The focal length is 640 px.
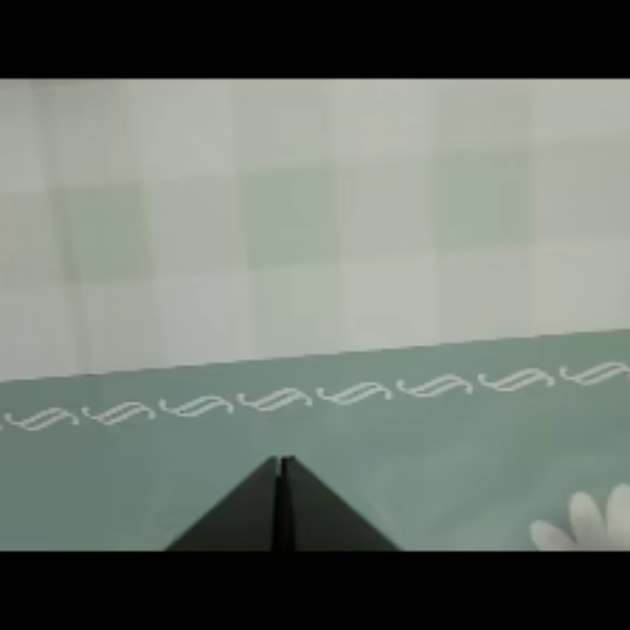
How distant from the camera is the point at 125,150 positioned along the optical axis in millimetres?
276

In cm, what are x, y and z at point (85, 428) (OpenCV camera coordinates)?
(-8.9, 3.7, 30.5)

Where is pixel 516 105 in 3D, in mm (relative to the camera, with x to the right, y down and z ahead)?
(101, -102, 269)

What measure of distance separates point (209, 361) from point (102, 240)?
72mm

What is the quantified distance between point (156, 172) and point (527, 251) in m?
0.17

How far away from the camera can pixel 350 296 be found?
0.951 feet

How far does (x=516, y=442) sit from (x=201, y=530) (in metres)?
0.21

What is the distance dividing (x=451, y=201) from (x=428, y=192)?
0.41 inches

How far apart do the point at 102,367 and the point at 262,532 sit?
0.17 m

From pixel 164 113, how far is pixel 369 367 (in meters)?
0.14

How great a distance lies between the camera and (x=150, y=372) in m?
0.30

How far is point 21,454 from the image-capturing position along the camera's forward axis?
0.31m

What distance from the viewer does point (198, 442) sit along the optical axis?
306 millimetres

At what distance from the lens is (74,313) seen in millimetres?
292

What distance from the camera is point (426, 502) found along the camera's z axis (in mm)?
312

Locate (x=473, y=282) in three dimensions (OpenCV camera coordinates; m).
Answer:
(0.089, -0.030, 0.288)

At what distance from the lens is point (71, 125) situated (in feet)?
0.90

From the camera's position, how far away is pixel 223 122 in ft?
0.89
